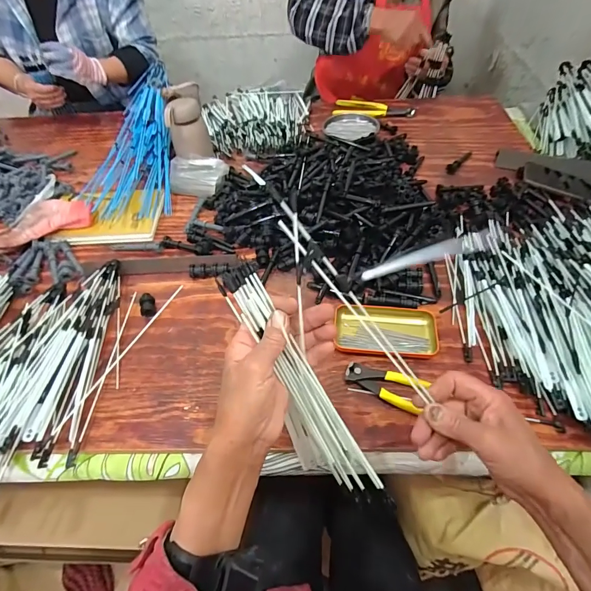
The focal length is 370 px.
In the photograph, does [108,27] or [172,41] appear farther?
[172,41]

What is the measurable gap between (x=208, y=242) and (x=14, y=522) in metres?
0.501

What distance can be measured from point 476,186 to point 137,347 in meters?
0.718

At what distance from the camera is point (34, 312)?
0.558 metres

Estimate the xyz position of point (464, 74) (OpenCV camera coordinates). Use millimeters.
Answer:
(858, -1120, 1864)

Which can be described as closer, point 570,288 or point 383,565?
point 570,288

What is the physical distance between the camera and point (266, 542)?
1.992ft

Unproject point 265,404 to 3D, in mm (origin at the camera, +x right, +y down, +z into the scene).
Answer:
(-25, 90, 305)

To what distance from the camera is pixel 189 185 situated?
2.499ft

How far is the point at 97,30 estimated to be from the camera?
1.104 m

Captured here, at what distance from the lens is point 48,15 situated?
1069mm

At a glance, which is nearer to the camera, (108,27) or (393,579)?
(393,579)

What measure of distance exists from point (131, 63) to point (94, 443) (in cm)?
119.3

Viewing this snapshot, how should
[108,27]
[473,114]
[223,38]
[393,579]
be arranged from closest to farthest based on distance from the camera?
1. [393,579]
2. [473,114]
3. [108,27]
4. [223,38]

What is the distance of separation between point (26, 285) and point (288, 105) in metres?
0.783

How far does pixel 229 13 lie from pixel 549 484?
6.551ft

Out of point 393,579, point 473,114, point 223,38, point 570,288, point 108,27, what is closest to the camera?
point 570,288

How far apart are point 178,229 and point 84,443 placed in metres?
0.416

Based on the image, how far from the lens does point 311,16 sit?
102.0 centimetres

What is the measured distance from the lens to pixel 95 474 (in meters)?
0.471

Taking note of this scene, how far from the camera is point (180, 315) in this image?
58.9 centimetres

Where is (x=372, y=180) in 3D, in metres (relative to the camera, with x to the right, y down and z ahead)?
(0.148, -0.222, 0.707)

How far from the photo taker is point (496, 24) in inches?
62.63
